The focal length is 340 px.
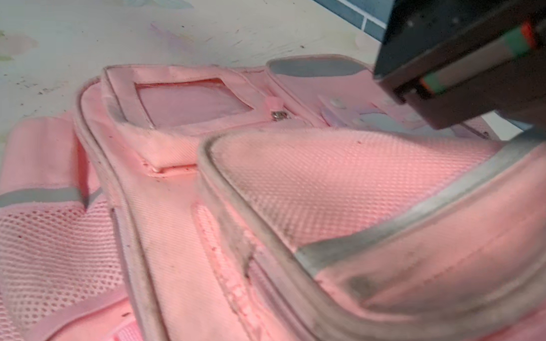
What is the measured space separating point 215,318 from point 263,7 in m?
0.542

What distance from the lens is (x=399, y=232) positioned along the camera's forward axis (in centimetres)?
9.8

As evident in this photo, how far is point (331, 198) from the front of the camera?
11.4 cm

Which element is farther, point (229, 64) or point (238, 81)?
point (229, 64)

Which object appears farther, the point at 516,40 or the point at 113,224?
the point at 113,224

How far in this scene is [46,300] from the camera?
0.155m

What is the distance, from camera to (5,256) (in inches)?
7.00

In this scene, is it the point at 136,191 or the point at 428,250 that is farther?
the point at 136,191

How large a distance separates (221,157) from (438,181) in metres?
0.078

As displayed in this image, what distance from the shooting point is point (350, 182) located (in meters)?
0.119

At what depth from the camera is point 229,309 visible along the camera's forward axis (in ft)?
0.352

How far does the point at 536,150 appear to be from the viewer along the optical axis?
0.108 meters

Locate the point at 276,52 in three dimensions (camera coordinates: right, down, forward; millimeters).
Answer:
(11, -144, 483)

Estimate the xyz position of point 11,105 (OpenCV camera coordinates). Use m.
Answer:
(-0.235, -0.051, 0.357)

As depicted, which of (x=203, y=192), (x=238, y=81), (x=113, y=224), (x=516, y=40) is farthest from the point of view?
(x=238, y=81)

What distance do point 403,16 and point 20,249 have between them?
199mm

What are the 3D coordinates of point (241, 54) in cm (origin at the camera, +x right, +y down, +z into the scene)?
(-3.6, -13.5, 46.7)

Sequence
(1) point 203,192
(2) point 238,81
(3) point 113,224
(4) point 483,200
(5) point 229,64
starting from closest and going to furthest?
(4) point 483,200, (1) point 203,192, (3) point 113,224, (2) point 238,81, (5) point 229,64

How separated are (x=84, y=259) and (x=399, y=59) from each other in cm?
16.8

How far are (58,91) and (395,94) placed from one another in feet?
1.207

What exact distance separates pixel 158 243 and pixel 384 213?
0.088 meters

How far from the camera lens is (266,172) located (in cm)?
12.4

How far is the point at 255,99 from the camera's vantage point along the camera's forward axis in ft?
0.872
